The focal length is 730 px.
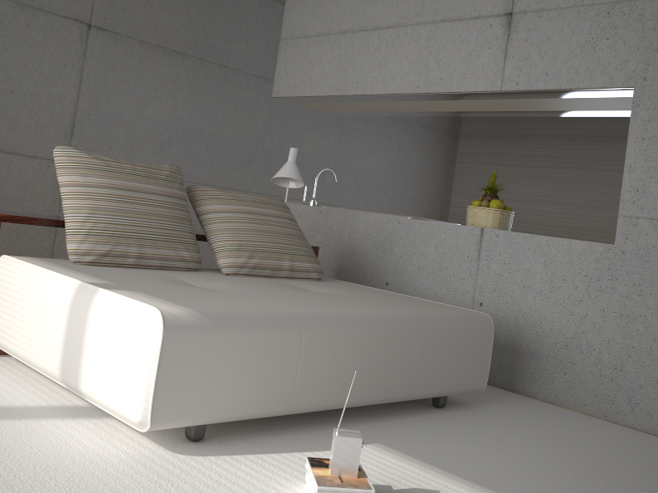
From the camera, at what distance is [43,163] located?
20.7ft

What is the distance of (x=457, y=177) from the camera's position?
1018 cm

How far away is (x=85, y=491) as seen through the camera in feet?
7.67

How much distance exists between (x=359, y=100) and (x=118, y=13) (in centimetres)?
235

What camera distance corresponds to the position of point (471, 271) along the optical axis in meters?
5.01

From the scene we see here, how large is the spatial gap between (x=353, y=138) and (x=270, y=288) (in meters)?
5.13

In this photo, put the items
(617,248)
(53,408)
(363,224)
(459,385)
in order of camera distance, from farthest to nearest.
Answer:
(363,224) → (617,248) → (459,385) → (53,408)

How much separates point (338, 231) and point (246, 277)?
5.77ft

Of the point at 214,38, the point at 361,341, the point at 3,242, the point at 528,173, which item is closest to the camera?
the point at 361,341

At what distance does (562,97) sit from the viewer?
4830mm

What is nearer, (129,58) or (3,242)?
(3,242)

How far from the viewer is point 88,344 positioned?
2986 mm

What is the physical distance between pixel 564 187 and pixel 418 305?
220 inches

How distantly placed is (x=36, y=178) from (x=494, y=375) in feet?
13.4

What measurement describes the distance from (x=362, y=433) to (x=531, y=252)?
76.2 inches

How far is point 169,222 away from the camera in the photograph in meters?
4.15

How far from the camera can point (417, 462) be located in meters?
3.04

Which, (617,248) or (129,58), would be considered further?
(129,58)

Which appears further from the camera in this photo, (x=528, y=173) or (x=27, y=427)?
(x=528, y=173)

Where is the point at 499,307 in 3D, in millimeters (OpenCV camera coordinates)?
(1126, 400, 4831)

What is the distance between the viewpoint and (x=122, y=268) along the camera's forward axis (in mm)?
3888

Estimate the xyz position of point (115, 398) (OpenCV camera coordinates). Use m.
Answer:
(-0.79, 0.56, 2.80)

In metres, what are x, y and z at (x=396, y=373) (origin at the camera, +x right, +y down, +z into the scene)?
(0.32, 0.61, 3.58)
